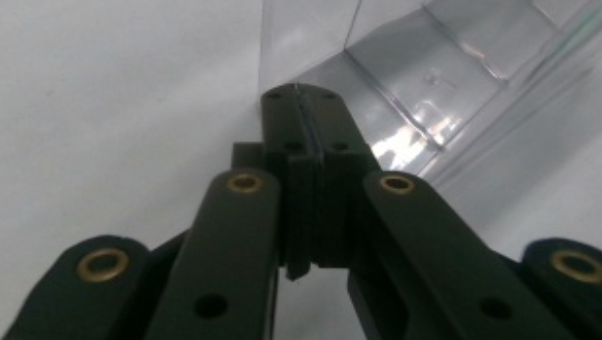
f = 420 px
how far behind pixel (354, 263), depth-wise, is pixel (117, 177)? Give it in centimeters. Digits only.
3.7
How far back from the lens is pixel (501, 138)? Give it in centimeters. Digits only.
15.2
Which one is closer up, pixel (453, 70) or pixel (18, 158)?
pixel (18, 158)
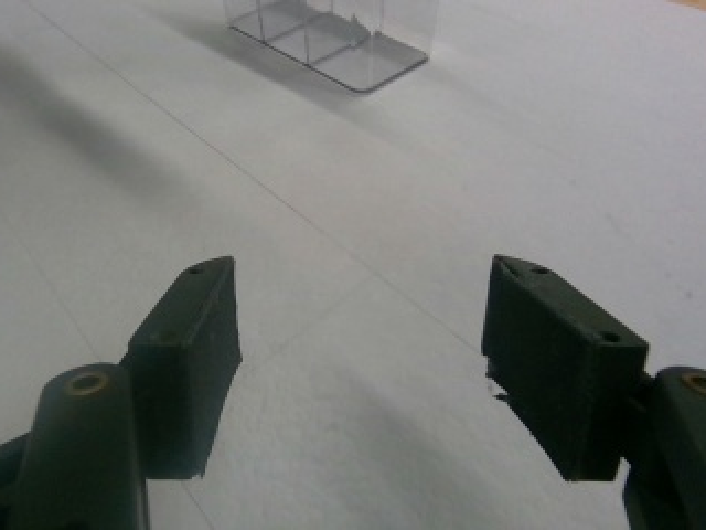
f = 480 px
how far behind pixel (49, 376), depth-wise, is pixel (80, 71)? Give it in centimeters. Digits only.
12.3
How far back from the lens is pixel (587, 76)? Give it in centimeters. Digits only.
26.5
Which one is closer up, pixel (442, 285) or pixel (526, 73)?
pixel (442, 285)
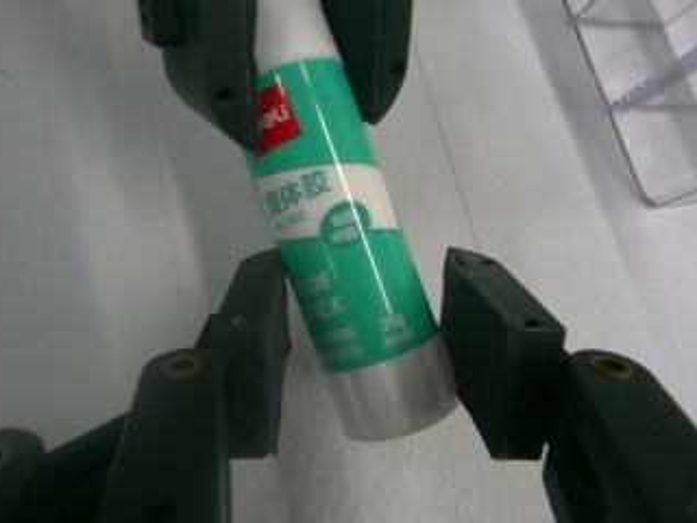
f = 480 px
How far back from the lens is pixel (131, 277)? Give it in centimeters. Digits only.
11.5
Which one is closer up, pixel (99, 380) or pixel (266, 114)?
pixel (266, 114)
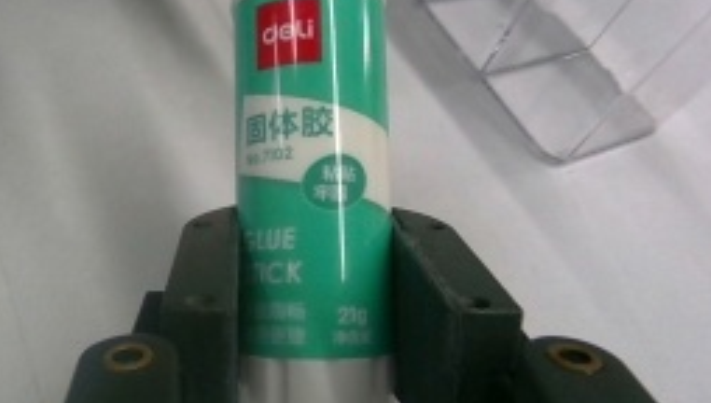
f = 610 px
How far back from the lens is pixel (205, 124)? Give it in centimeters. Digits only.
18.6
Which one is closer up, pixel (513, 155) or pixel (426, 303)?
pixel (426, 303)
